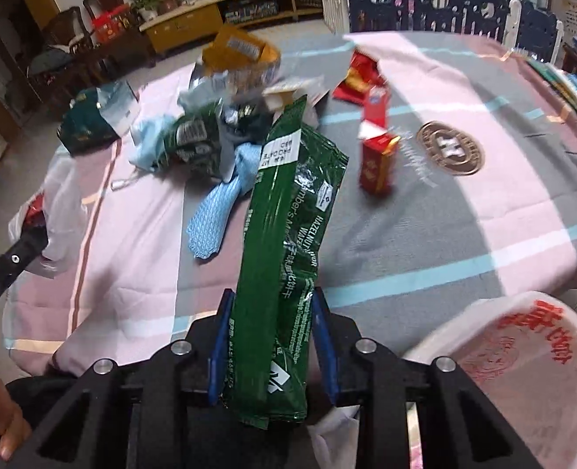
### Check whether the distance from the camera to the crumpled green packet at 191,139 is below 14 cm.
nope

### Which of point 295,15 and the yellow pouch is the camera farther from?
point 295,15

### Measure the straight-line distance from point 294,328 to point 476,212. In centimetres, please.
21.1

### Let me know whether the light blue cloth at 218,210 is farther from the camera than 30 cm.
nope

